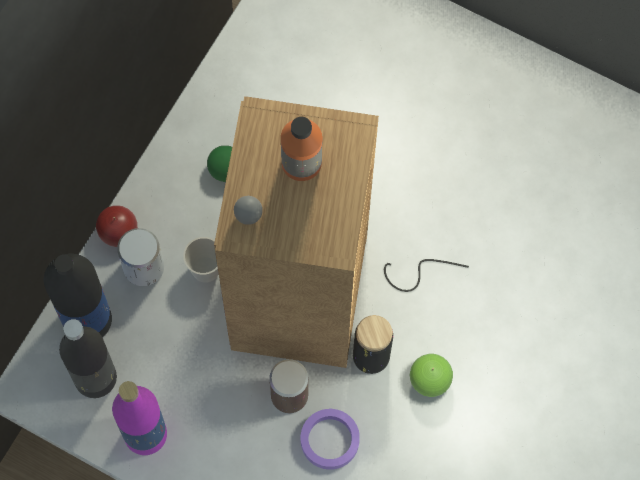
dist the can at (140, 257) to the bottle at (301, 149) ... 0.60 m
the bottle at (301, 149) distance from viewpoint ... 2.44 m
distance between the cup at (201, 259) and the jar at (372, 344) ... 0.39 m
